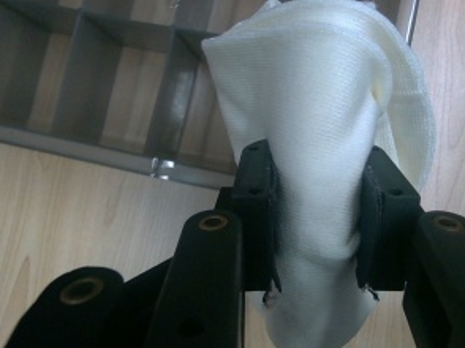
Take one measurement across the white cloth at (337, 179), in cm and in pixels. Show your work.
Real span ≈ 9.4 cm
Opposite edges: (300, 0), (366, 314)
Span in the image = sqrt((366 - 300)^2 + (314 - 0)^2) = 321 px
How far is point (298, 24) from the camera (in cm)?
9.0
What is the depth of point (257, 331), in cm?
23.3
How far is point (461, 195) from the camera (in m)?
0.23
